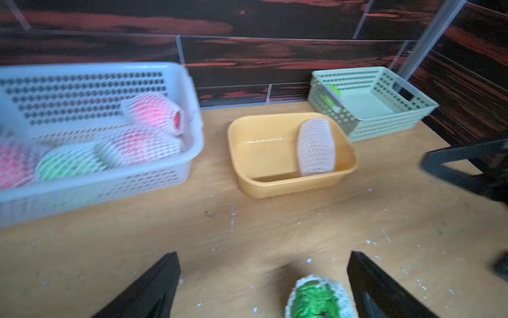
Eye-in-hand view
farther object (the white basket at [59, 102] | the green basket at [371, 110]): green basket
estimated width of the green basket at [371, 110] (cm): 31.5
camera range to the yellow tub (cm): 40.4
